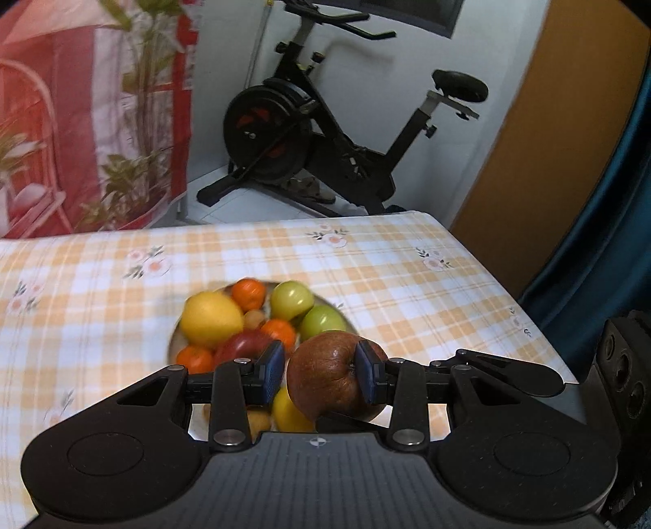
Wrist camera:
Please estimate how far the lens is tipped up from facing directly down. Around 51°.
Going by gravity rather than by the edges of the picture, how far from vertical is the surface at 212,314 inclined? Around 71°.
